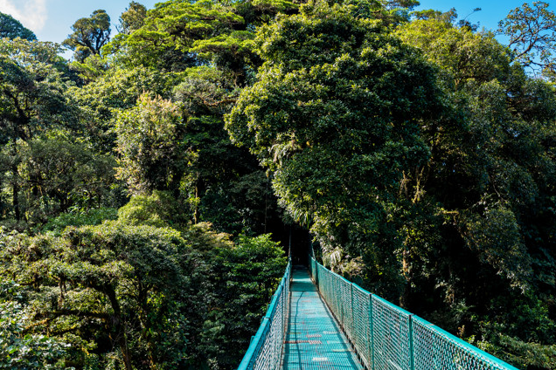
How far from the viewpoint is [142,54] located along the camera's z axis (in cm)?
2313

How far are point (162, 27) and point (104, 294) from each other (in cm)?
1829

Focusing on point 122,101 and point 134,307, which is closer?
point 134,307

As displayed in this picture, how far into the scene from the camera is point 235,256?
14325 mm

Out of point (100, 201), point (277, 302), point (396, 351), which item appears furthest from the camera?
point (100, 201)

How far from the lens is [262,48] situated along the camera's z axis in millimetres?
10991

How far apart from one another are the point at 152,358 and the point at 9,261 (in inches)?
173

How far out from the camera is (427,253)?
12.4m

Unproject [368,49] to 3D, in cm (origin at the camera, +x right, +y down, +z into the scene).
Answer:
(230, -345, 947)

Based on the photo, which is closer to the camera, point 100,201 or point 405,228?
point 405,228

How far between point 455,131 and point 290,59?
5003mm

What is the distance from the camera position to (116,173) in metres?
17.7

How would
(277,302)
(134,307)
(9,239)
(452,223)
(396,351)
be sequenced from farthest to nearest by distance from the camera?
1. (452,223)
2. (134,307)
3. (9,239)
4. (277,302)
5. (396,351)

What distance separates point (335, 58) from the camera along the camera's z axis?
394 inches

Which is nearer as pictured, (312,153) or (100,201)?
(312,153)

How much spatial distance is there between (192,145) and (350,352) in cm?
1387

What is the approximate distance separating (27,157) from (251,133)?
1036 centimetres

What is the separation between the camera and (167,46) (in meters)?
23.4

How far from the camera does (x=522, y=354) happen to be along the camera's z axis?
10069 millimetres

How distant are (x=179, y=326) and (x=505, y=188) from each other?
1000cm

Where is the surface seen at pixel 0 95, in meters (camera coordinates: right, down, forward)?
(-13.08, -4.24, 17.94)

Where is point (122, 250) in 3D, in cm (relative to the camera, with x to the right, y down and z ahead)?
(-369, 156, 913)

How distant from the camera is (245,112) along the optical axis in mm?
9967
